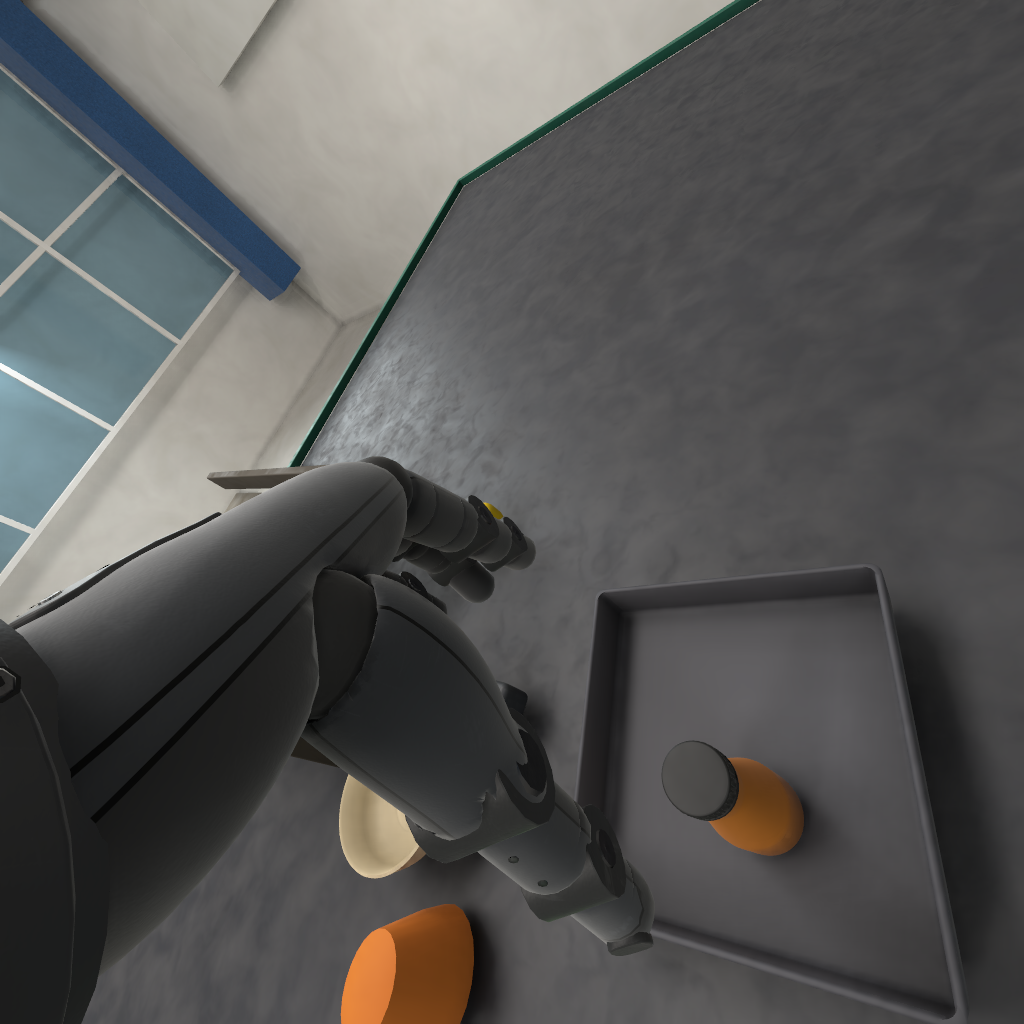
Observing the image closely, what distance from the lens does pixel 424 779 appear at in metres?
0.088

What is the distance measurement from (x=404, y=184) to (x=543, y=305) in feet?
9.881

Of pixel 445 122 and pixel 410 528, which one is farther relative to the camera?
pixel 445 122

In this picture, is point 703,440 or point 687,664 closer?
point 687,664

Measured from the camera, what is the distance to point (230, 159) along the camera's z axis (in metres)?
3.558

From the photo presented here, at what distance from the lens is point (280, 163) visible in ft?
11.306

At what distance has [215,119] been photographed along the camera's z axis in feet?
10.881

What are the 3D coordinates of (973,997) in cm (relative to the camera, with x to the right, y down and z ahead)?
(23.0, 24.2, 26.0)

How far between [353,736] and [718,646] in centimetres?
37.1

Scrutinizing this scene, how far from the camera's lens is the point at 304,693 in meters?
0.071

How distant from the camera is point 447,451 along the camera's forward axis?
829mm

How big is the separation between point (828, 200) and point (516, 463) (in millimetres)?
479

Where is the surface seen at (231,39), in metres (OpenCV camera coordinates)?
(-1.484, -2.500, 2.761)

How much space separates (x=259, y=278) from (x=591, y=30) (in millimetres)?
2915

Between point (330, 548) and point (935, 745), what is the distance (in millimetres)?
389

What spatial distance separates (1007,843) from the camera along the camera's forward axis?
0.914 ft

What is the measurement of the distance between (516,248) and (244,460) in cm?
377.6

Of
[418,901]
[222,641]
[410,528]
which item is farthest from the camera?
[418,901]

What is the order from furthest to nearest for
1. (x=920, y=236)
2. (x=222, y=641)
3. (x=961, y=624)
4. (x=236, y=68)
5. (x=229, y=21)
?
(x=236, y=68)
(x=229, y=21)
(x=920, y=236)
(x=961, y=624)
(x=222, y=641)

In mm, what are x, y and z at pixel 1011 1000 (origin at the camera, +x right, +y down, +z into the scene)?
(242, 237, 253)

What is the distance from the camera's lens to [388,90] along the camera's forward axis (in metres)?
2.787

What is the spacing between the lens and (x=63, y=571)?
3.357 m

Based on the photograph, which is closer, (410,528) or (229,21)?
(410,528)
